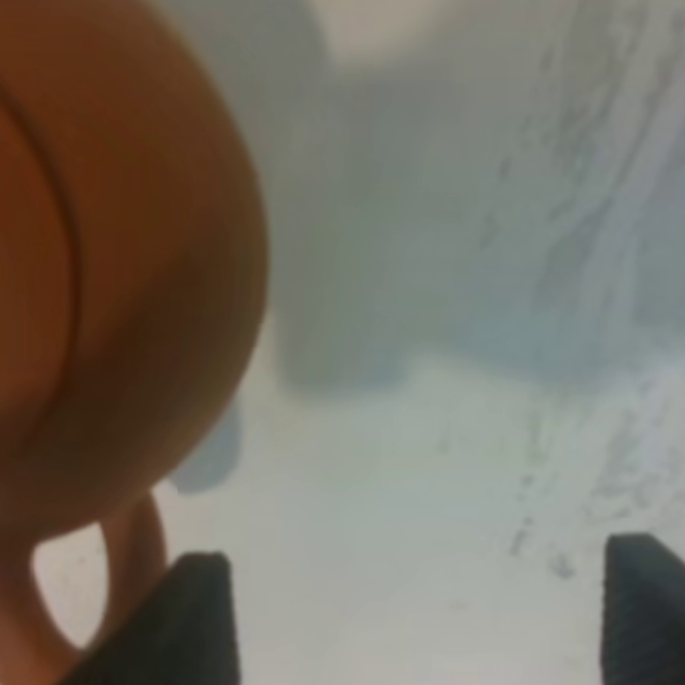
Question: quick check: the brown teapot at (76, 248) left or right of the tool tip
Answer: left

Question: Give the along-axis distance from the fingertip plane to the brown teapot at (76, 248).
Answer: 0.4 inches

